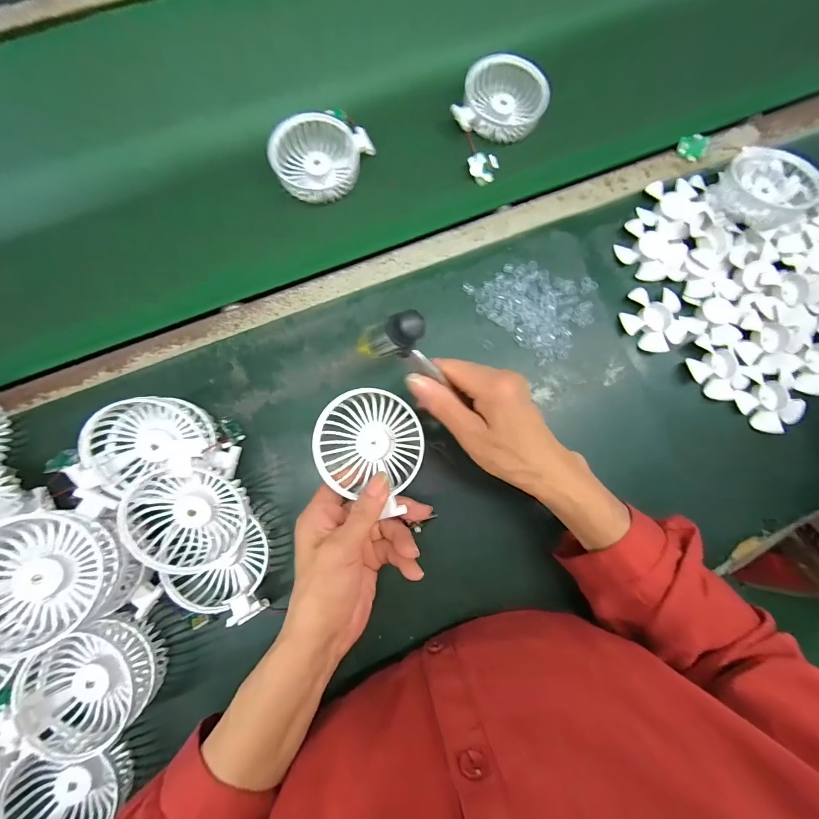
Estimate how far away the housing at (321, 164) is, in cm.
40.2
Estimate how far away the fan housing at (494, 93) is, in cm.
42.4
